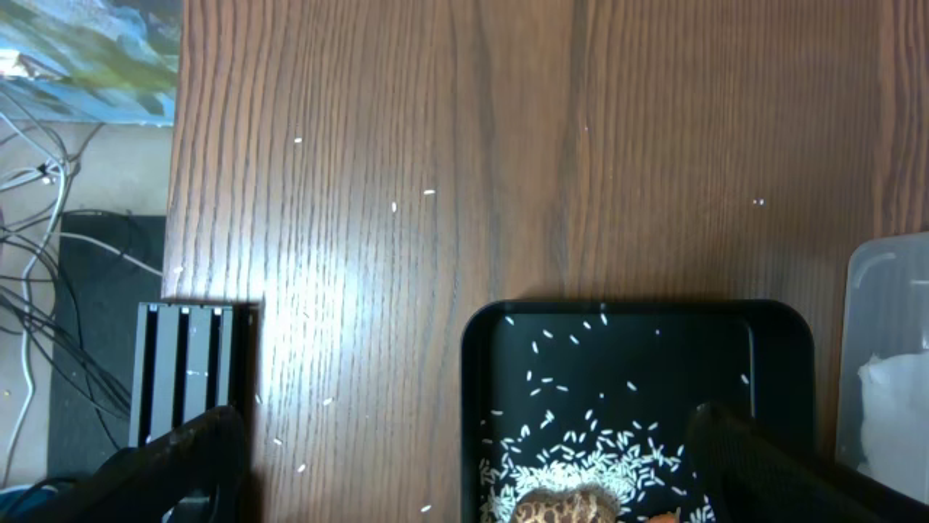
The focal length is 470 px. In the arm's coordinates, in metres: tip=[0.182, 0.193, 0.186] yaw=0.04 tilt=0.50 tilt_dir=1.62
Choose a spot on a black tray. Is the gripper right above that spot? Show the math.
Black tray: at (688, 349)
Where the gripper would land: (467, 337)
Offset right in the picture ≈ 0.135 m
Offset up in the picture ≈ -0.009 m
Picture right, in the arm's axes = (cos(yaw), sin(yaw)) = (cos(0.04), sin(0.04)) = (0.999, 0.040)
Picture up, in the arm's axes = (-sin(yaw), cos(yaw)) = (-0.040, 0.999)
Move = offset right · picture right + offset up · picture up = 0.135 · (0.999, 0.040) + (-0.009) · (-0.040, 0.999) = (0.135, -0.004) m
Goal = tip + move = (0.182, 0.193) + (0.135, -0.004) = (0.317, 0.189) m
Length of the move = √(0.135² + (-0.004)²) = 0.135 m
Lined up (within 0.02 m)? 0.135 ≥ 0.02, so no
